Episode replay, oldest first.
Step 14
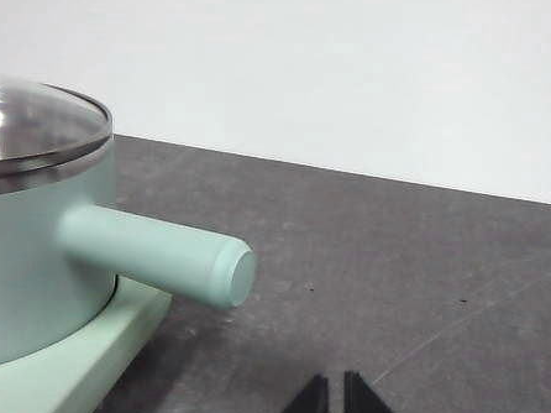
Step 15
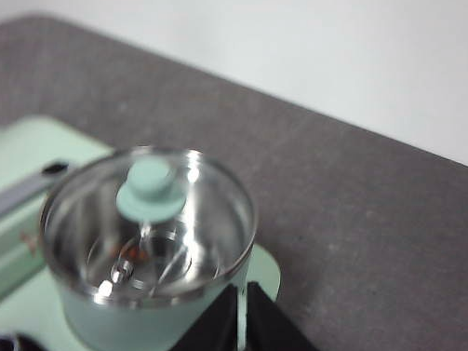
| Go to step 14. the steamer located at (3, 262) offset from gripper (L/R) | 13.7 cm left |
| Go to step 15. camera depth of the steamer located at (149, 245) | 35.1 cm |
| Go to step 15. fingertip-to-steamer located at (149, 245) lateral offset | 7.6 cm left |
